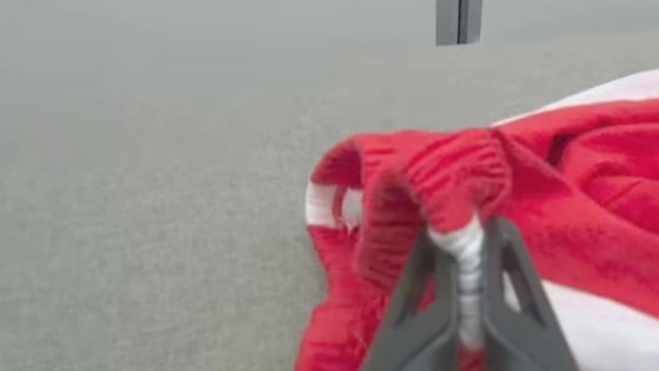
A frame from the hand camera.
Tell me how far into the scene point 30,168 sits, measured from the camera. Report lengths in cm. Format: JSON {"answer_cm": 33.9}
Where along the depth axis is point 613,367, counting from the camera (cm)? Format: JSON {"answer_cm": 11.0}
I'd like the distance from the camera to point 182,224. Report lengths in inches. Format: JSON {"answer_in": 11.1}
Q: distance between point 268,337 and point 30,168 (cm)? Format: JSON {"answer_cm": 18.2}
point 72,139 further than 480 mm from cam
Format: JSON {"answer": false}
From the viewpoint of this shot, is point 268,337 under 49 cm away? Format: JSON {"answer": true}
